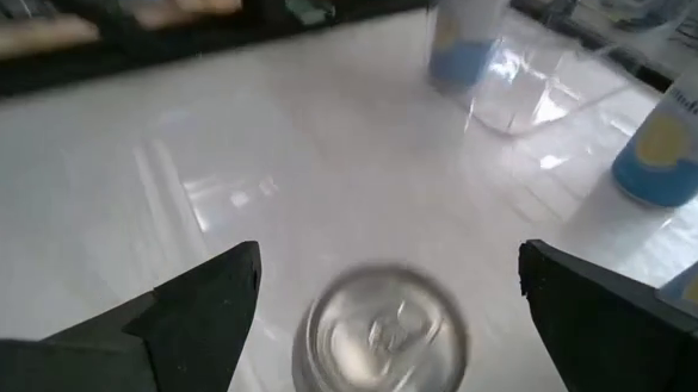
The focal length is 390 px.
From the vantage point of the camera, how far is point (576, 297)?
0.08m

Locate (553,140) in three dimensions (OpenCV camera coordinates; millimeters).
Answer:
(207, -57, 386)

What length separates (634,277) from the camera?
0.936 feet

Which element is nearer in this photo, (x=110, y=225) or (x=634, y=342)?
(x=634, y=342)

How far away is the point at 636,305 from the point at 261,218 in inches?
10.67

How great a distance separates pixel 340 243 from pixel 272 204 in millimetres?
68

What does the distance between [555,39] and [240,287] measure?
0.58 meters

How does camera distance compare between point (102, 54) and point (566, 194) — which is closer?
point (566, 194)

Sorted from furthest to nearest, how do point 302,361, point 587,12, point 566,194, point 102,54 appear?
point 587,12 > point 102,54 > point 566,194 > point 302,361

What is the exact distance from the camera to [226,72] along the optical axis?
1.448 feet

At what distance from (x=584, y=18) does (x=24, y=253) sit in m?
0.67

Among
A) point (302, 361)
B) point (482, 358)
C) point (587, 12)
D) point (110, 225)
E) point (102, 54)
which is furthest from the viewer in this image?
point (587, 12)

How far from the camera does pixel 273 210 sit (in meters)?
0.32

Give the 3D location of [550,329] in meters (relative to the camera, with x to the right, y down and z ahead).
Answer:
(0.048, 0.032, 0.091)

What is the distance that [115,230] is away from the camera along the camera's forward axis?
0.30 meters

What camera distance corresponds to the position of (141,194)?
32.2 cm

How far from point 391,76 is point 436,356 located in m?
0.38

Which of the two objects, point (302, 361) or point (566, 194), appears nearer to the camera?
point (302, 361)

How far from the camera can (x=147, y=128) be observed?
1.230ft

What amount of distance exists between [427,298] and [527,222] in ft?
0.72

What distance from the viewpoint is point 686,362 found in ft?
0.19

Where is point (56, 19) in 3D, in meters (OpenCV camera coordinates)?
(-0.367, -0.221, 0.484)

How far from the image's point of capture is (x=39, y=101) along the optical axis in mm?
396
